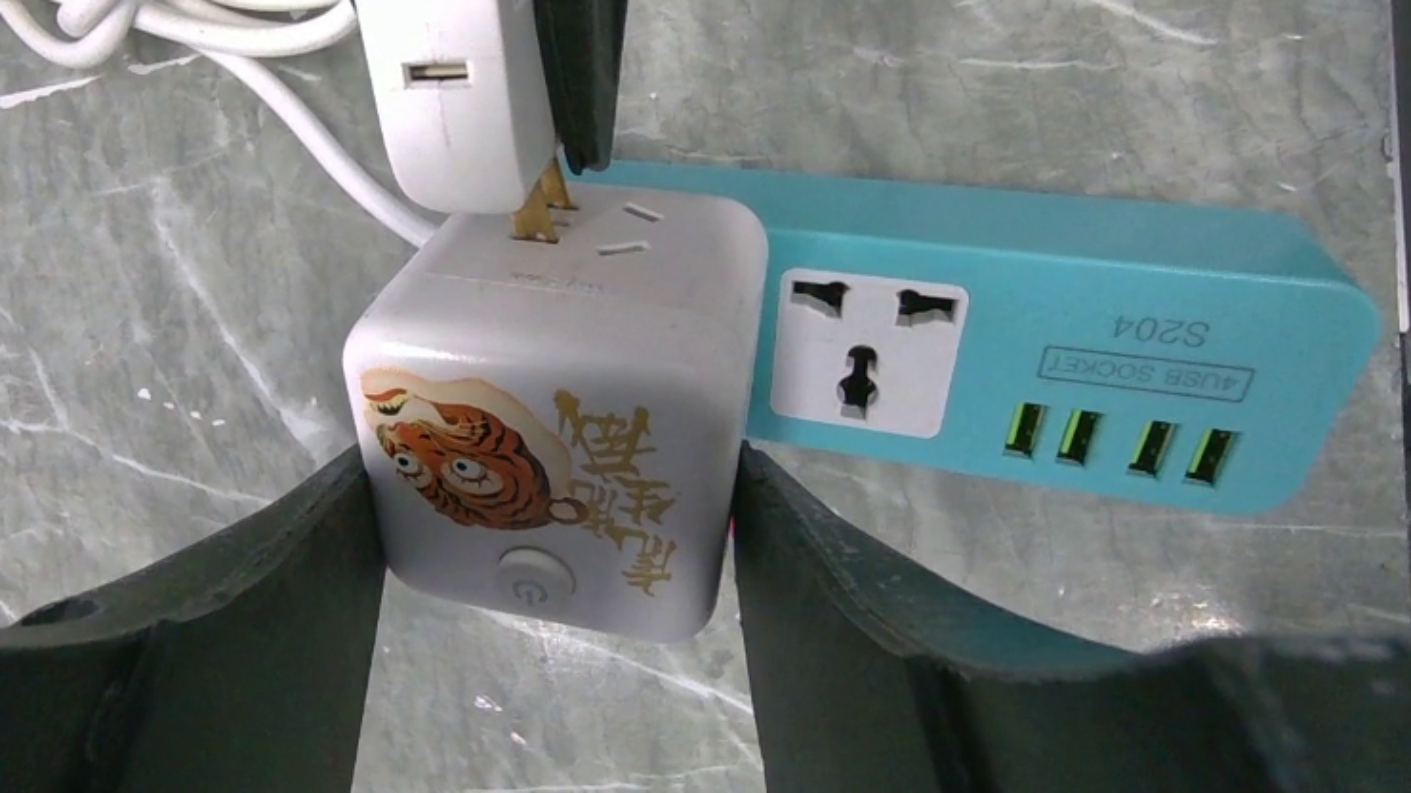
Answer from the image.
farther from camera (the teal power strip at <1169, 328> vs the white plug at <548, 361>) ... the teal power strip
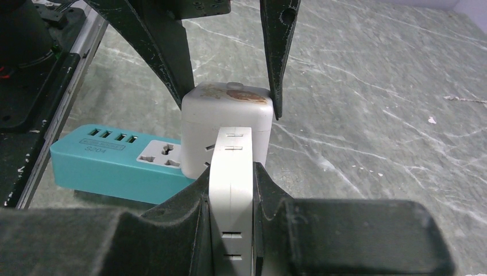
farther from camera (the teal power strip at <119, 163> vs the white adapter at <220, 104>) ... the teal power strip
